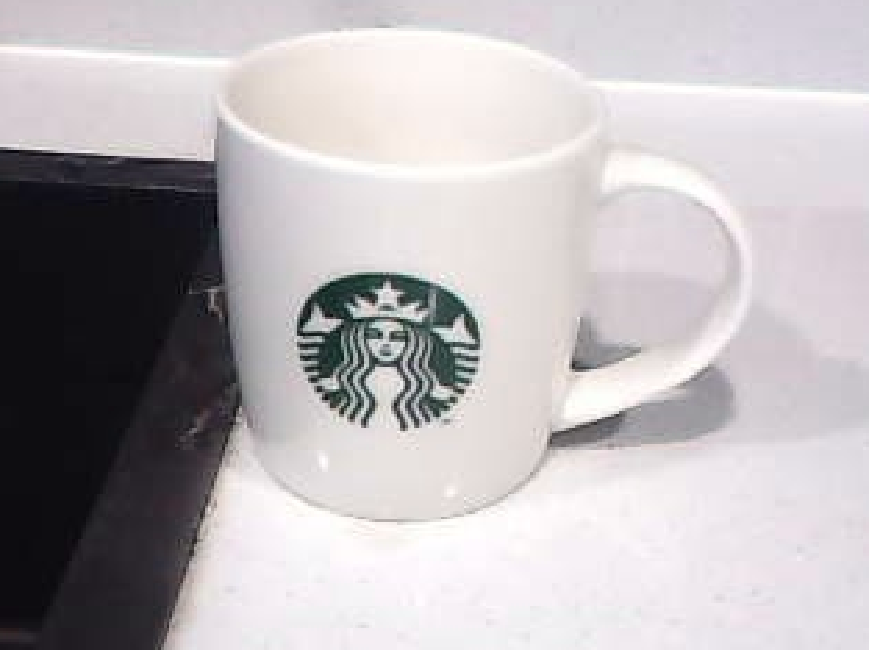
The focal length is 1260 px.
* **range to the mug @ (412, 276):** 25.4 centimeters.
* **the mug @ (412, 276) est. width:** 11.8 centimeters.
